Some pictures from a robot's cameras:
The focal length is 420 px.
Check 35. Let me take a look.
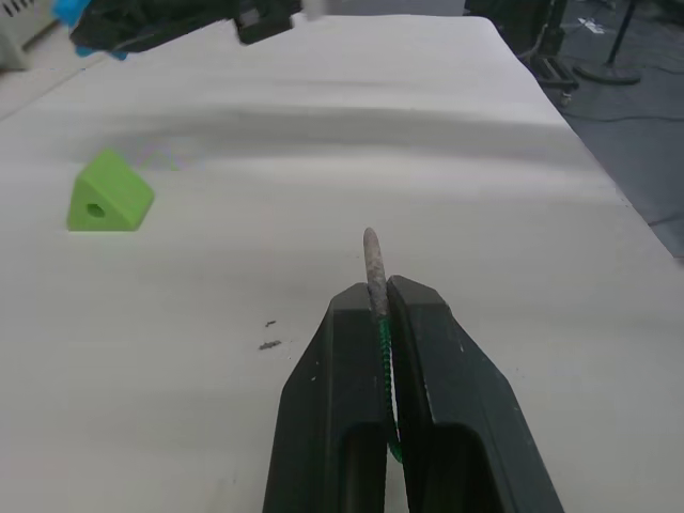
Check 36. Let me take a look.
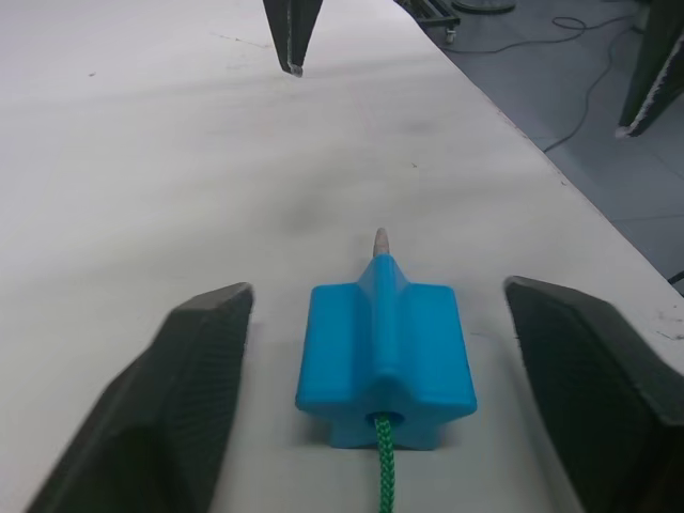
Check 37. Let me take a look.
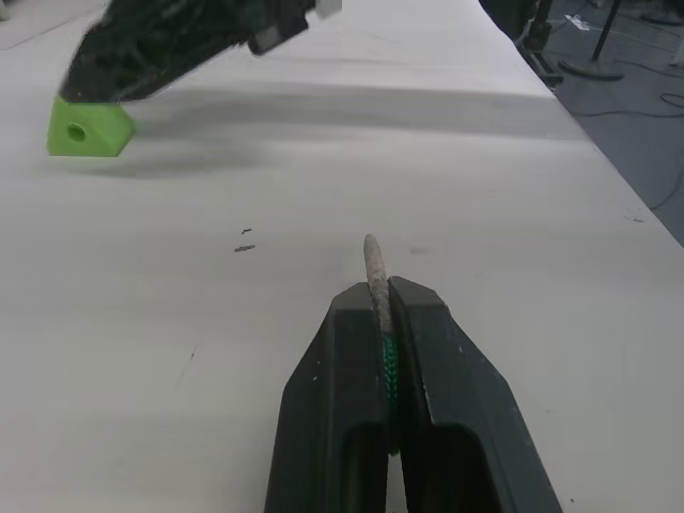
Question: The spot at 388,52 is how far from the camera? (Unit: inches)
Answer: Somewhere near 13.1in.

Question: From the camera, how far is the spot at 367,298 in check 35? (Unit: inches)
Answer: Depth: 3.3in.

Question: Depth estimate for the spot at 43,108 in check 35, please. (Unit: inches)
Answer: 12.3in, roughly.

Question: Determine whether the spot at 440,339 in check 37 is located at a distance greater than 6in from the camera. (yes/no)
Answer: No

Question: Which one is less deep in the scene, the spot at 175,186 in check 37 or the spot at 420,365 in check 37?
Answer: The nearer one is the spot at 420,365 in check 37.

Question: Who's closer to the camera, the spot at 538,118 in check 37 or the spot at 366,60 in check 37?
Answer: I'd say the spot at 538,118 in check 37.

